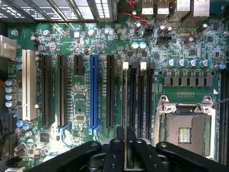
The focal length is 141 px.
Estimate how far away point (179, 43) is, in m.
0.176
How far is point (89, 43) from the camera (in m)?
0.181
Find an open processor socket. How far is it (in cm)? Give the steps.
Pixel: (186, 132)
Edges: (155, 125), (215, 127)
Size in the image = √((215 - 155)² + (127 - 125)²) = 60 px
Actual size ≈ 7.6 cm
Depth = focal length × actual size / size in the image = 141 × 7.6 / 60 = 17.9 cm
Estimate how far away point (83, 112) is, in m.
0.183
